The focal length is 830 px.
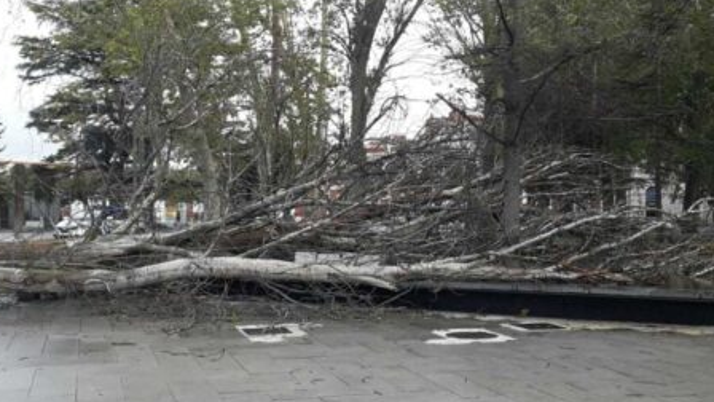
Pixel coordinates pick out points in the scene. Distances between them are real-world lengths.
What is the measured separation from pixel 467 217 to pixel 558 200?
9.56 ft

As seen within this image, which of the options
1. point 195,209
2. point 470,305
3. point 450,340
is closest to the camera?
point 450,340

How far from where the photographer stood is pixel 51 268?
35.0 ft

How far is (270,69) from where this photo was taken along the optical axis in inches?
613

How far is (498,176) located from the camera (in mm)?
12891

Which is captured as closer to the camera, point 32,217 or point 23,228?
point 23,228

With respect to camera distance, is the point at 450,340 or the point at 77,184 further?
the point at 77,184

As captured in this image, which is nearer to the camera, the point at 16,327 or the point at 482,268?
the point at 16,327

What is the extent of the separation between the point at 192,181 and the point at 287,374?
9324mm

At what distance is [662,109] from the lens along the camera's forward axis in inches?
724

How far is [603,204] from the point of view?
15744mm

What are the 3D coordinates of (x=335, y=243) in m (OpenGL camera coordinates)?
(-0.32, -0.62, -12.29)

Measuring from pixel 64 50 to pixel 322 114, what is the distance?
9786 millimetres

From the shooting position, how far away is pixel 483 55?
39.2 feet

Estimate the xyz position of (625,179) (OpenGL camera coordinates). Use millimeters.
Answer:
(5220, 414, -16453)

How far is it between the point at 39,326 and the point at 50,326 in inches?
5.2

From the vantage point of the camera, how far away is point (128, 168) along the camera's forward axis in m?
13.1

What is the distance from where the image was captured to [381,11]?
15.7 metres

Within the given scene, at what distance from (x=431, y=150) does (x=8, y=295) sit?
653 centimetres

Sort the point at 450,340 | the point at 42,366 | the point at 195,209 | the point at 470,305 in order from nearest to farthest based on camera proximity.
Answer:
the point at 42,366, the point at 450,340, the point at 470,305, the point at 195,209

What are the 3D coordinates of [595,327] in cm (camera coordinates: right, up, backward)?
(288, -154, -1017)

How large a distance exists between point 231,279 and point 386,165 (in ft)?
9.87

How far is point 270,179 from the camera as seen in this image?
13.7 meters
